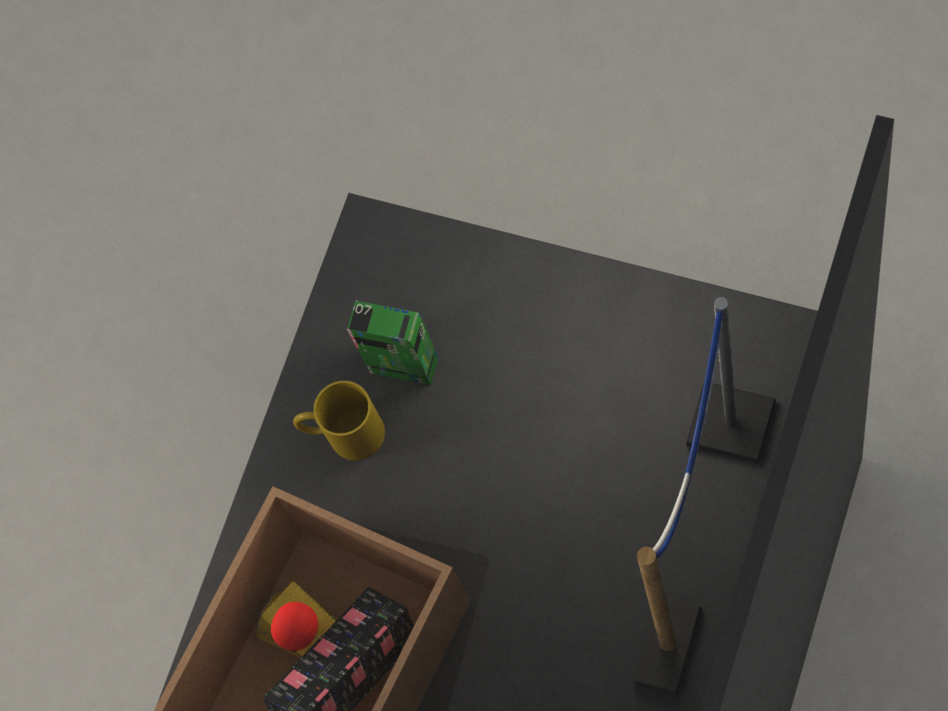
From the viewpoint of this photo, the spot at 671,605 is 9.2 feet away.
The distance from the camera to the mug @ 345,420 is 9.7 feet.
The distance between the lens and the box @ 393,342 is 9.3 feet.
The spot at 172,641 and the mug @ 345,420 are 2.5 feet apart.
In camera coordinates, the spot at 200,670 has a depth of 9.0 feet.
In camera coordinates, the spot at 172,641 has a depth of 11.7 feet.
